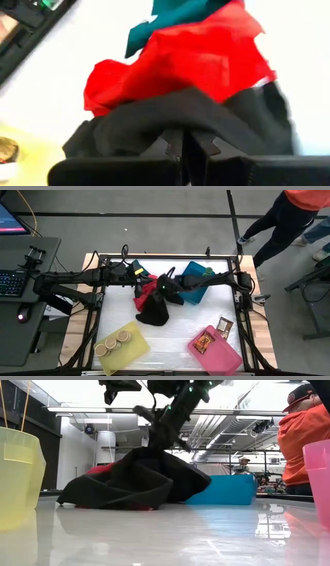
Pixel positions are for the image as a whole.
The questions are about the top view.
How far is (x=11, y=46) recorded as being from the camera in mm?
358

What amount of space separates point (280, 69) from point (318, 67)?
3.7 centimetres

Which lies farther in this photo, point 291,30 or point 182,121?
point 291,30

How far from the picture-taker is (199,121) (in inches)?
3.30

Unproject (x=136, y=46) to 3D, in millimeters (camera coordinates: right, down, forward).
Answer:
(-41, -60, 215)

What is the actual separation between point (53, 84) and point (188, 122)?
32.0 centimetres

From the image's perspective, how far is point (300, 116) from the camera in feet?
0.597

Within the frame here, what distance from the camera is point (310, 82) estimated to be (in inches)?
7.32

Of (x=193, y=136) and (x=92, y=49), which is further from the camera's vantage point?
(x=92, y=49)

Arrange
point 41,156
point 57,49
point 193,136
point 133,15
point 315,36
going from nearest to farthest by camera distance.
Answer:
point 193,136
point 315,36
point 41,156
point 133,15
point 57,49

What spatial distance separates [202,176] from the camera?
0.214 ft

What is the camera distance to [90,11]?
0.323 metres

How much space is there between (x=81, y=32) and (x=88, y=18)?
31mm

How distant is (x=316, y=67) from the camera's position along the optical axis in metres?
0.187

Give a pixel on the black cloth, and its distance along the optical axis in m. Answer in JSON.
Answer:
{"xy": [170, 121], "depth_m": 0.088}

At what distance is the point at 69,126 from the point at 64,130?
1.1 cm

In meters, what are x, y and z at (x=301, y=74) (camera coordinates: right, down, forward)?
(0.152, -0.021, 0.190)

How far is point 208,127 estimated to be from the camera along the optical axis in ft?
0.271
